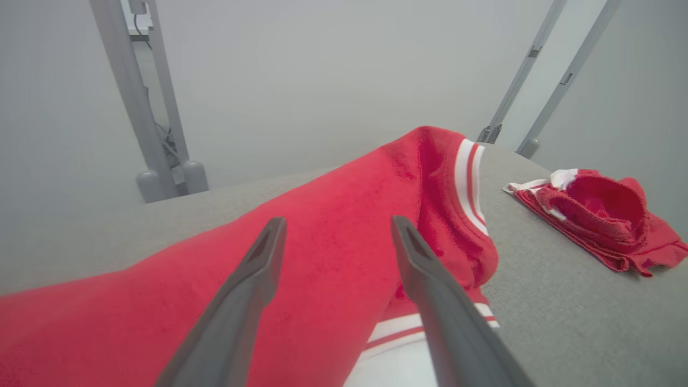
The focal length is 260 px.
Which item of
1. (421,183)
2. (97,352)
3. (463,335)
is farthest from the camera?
(421,183)

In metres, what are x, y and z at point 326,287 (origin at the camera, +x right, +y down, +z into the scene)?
(-0.009, 0.057, 0.152)

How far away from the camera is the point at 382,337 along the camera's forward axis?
172 mm

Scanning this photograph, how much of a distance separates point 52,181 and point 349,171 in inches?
20.56

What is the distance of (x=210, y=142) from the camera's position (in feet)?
1.708

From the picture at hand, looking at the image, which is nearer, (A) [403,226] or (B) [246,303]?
(B) [246,303]

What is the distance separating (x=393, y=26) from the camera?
53.9 cm

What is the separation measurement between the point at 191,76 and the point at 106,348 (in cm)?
42.9

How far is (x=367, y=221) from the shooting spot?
7.35 inches

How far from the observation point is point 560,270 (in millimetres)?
261

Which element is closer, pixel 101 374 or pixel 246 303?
pixel 246 303

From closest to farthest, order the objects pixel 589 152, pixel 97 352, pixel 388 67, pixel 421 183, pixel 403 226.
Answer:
pixel 403 226 < pixel 97 352 < pixel 421 183 < pixel 388 67 < pixel 589 152

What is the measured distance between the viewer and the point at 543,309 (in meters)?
0.219

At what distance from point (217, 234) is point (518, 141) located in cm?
104.7

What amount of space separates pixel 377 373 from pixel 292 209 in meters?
0.114

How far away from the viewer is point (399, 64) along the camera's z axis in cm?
60.4

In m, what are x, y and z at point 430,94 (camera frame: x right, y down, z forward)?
(0.234, -0.247, 0.704)

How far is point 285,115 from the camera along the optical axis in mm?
557

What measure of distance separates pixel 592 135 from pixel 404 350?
0.895 meters

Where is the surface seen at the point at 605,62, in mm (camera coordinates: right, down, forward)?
(698, -332, 665)

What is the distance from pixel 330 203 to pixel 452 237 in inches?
3.77

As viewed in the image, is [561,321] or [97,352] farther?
[561,321]

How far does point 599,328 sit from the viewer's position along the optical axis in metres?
0.214
